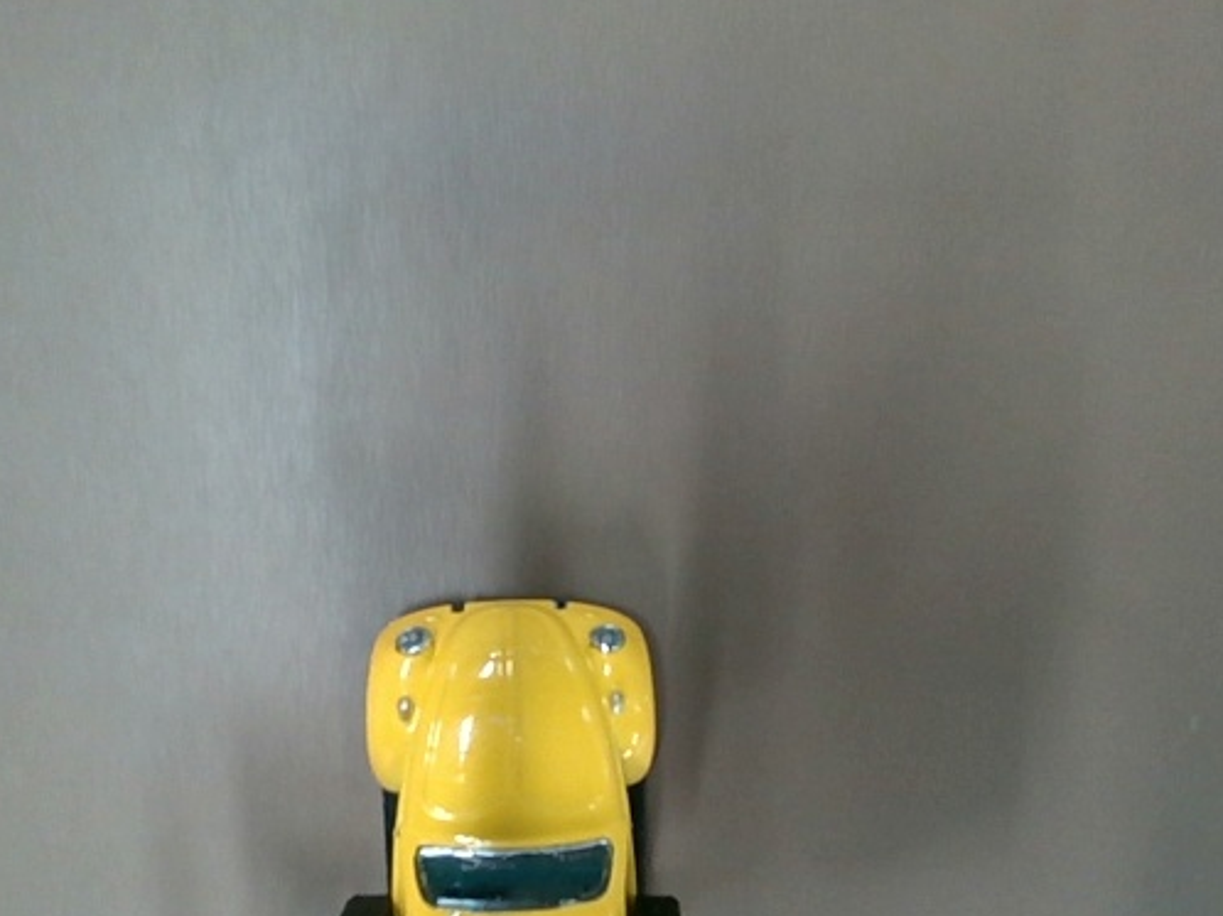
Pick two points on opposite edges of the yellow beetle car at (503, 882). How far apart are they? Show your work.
True span ≈ 3.7 cm
Endpoints: (391, 882), (634, 882)
Span in the image = 634 − 391 = 243 px
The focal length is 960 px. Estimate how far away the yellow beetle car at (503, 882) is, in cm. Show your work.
Depth = focal length × true span / span in the image = 960 × 3.7 / 243 = 14.6 cm
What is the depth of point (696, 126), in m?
0.16
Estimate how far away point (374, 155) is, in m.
0.15
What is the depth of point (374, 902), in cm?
15.8
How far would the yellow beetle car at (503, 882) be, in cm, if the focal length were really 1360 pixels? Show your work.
Depth = focal length × true span / span in the image = 1360 × 3.7 / 243 = 20.7 cm
